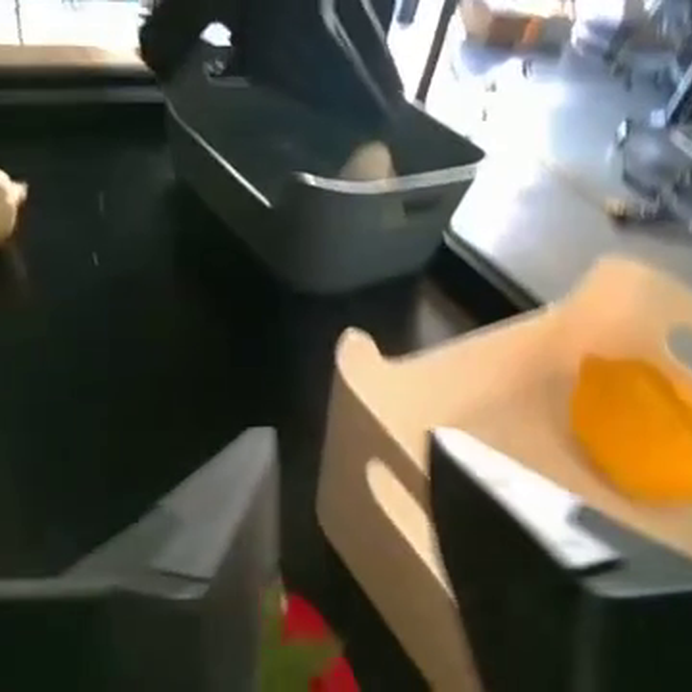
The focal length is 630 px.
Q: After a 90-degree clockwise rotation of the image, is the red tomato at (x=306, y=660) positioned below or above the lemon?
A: above
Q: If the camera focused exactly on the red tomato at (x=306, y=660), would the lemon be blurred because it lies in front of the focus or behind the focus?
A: behind the focus
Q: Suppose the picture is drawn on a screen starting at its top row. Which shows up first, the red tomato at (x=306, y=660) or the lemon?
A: the lemon
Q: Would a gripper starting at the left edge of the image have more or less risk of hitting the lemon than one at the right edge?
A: less
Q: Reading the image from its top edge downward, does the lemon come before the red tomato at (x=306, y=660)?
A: yes
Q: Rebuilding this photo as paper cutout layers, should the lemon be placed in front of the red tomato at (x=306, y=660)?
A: no
